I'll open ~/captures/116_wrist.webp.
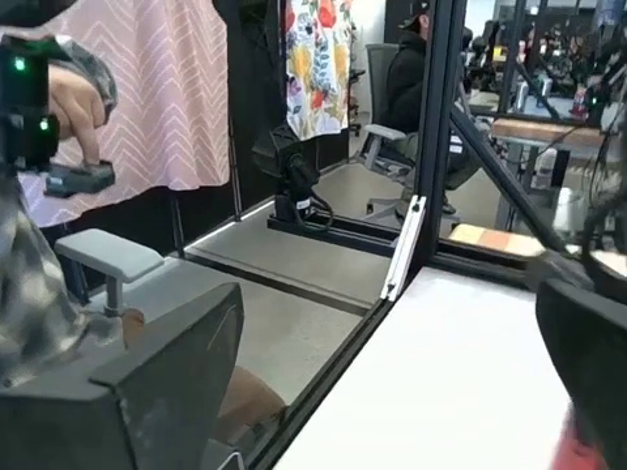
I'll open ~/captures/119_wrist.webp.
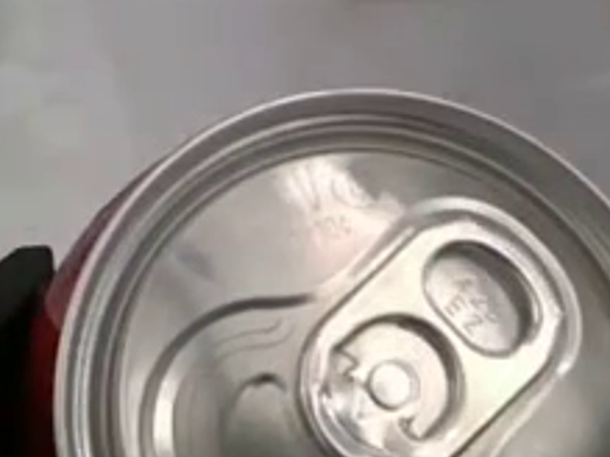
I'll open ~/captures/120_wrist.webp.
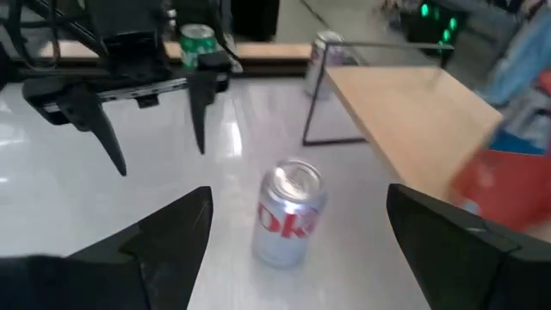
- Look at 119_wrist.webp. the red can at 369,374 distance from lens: 3.1in
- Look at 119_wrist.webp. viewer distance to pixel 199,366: 3.0in
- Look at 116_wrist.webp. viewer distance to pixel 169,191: 93.3in
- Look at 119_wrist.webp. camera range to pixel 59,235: 14.5in
